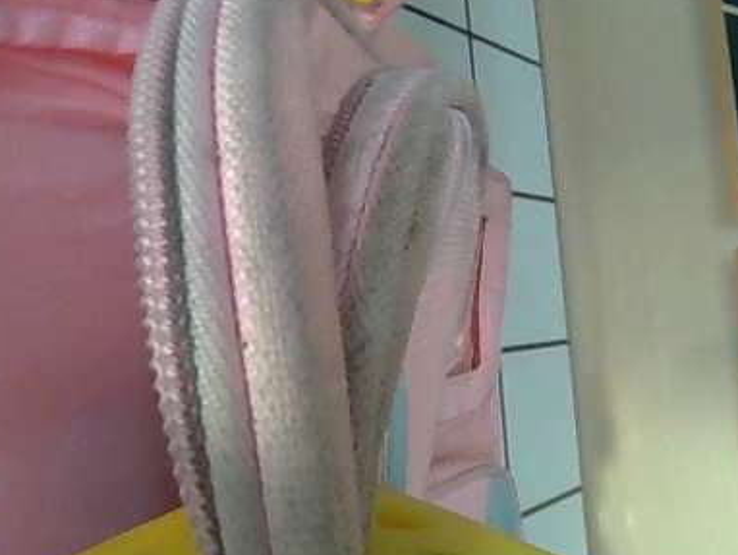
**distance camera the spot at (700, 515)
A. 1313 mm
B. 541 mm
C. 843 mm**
B

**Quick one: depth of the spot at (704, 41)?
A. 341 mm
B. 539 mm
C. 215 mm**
B

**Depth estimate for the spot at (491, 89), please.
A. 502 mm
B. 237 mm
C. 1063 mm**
A

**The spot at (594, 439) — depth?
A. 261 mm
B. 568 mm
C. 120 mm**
B

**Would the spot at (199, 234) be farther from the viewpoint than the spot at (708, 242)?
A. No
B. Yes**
A

